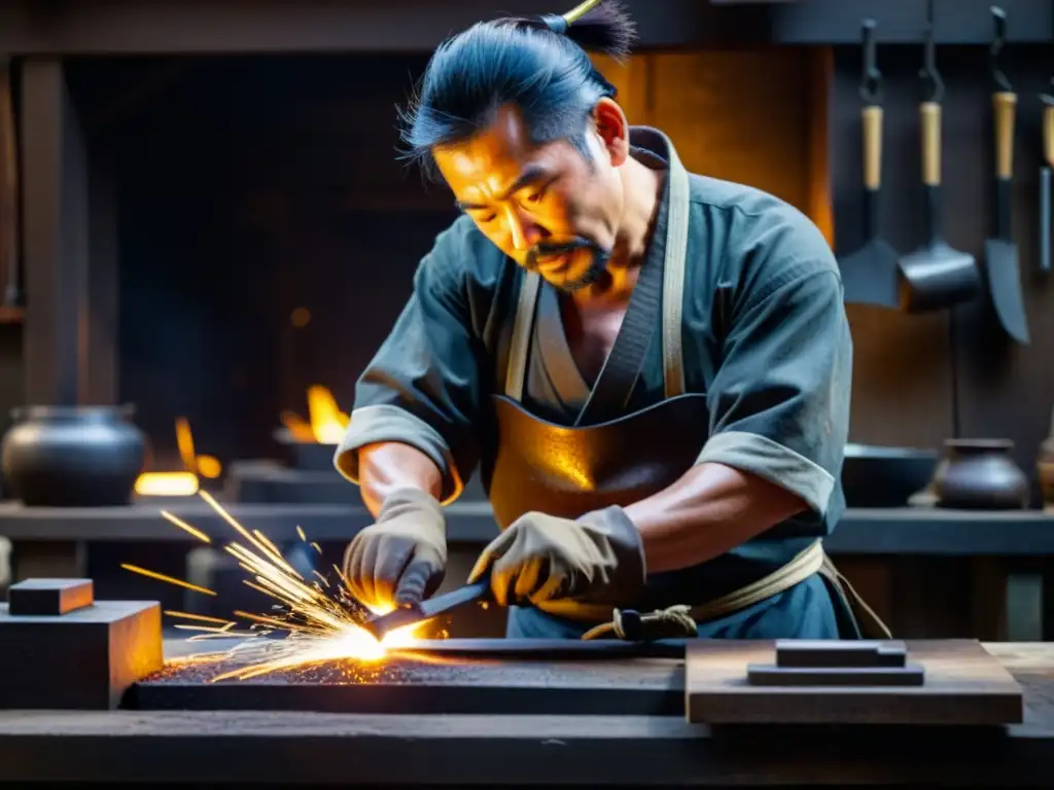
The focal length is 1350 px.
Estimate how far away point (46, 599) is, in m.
1.914
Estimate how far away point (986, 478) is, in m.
4.176
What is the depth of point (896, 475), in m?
4.184
